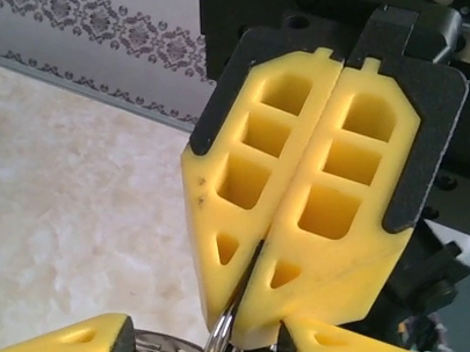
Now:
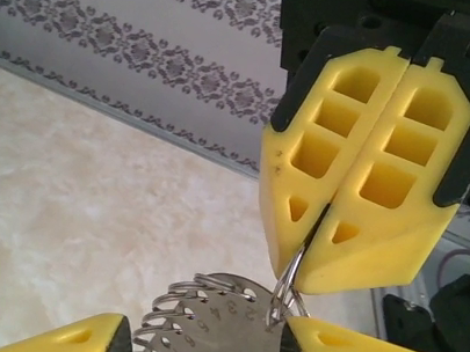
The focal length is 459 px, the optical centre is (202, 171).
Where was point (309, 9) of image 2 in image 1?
moved
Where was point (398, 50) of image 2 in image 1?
moved
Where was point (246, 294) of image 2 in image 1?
moved
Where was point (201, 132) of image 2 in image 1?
[136, 90]
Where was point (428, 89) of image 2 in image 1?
moved
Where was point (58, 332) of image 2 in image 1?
on the gripper
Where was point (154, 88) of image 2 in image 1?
[81, 46]
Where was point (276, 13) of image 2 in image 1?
out of view
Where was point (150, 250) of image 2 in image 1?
[68, 210]
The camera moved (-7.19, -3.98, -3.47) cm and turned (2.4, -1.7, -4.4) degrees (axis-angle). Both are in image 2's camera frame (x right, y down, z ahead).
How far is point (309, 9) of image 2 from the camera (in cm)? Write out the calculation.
Match in image 1: it moved, so can't triangulate
Depth by eye ~ 15.3 cm
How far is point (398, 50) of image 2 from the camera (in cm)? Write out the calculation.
Match in image 1: it moved, so can't triangulate
Depth by eye ~ 12.3 cm
